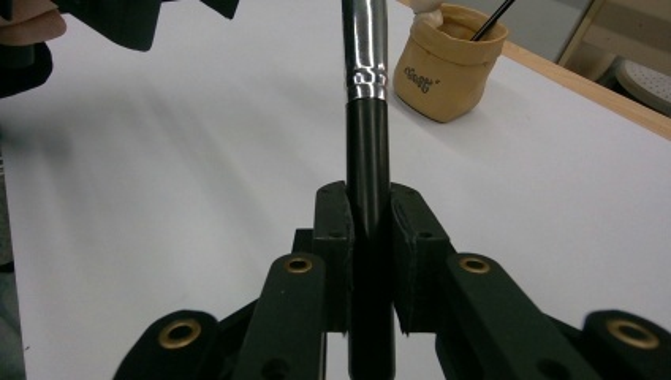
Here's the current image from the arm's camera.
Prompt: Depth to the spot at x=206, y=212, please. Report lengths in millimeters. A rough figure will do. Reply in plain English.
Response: Estimated at 229 millimetres.

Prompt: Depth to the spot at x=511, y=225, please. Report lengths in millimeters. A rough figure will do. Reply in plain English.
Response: Estimated at 241 millimetres.

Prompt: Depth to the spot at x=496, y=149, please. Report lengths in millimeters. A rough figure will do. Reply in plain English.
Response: Estimated at 298 millimetres.

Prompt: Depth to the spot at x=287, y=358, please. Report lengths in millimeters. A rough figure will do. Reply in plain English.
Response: Estimated at 45 millimetres.

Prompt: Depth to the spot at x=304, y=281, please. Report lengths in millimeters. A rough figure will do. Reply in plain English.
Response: Estimated at 60 millimetres.

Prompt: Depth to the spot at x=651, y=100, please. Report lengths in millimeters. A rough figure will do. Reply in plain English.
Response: Estimated at 1426 millimetres.

